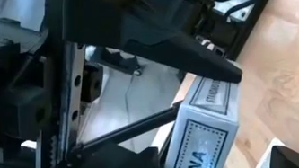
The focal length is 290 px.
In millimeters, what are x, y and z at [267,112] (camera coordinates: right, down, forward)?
(167, 40, 389)

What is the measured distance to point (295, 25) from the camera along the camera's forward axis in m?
0.400

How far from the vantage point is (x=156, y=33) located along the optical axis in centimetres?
12.6

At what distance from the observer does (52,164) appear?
6.46 inches

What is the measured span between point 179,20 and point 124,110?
148.29 inches

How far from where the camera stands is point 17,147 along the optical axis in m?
0.147

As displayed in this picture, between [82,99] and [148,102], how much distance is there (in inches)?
133.85

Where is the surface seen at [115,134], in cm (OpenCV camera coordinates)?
(-6.3, 9.6, 55.4)

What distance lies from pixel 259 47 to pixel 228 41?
0.062 metres

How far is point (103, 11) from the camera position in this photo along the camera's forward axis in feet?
0.406

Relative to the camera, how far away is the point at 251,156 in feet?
1.280

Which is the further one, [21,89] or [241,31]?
[241,31]

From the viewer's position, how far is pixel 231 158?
0.431 metres

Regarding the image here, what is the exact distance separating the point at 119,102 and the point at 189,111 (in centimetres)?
425.9

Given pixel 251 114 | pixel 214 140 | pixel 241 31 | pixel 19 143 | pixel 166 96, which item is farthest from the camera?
pixel 166 96

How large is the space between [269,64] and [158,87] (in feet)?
9.842

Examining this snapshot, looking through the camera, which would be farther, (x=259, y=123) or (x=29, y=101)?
(x=259, y=123)

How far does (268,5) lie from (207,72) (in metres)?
0.421

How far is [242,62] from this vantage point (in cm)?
50.1

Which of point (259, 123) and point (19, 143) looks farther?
point (259, 123)

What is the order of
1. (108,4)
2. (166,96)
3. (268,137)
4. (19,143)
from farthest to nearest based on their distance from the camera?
(166,96) > (268,137) > (19,143) > (108,4)

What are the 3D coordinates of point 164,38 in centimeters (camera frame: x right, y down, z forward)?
(0.7, -1.9, 12.6)

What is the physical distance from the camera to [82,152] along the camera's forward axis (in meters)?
0.180
